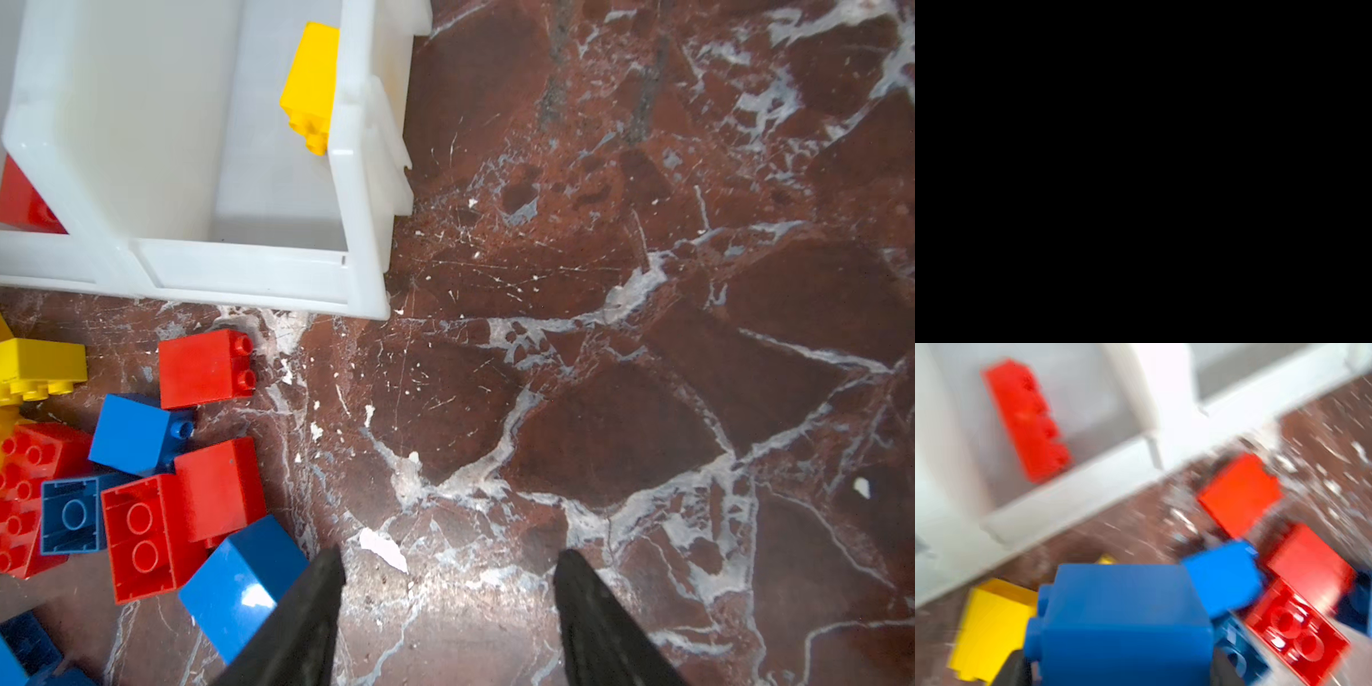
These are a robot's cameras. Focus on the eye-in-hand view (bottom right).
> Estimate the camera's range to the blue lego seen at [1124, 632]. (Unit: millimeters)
87 millimeters
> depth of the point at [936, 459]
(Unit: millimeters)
163 millimeters
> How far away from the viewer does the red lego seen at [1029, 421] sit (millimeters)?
194 millimeters
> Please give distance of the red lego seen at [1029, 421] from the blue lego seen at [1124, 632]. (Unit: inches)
5.6 inches
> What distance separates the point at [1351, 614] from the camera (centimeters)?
23.1 centimeters
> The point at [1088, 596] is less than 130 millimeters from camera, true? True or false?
true
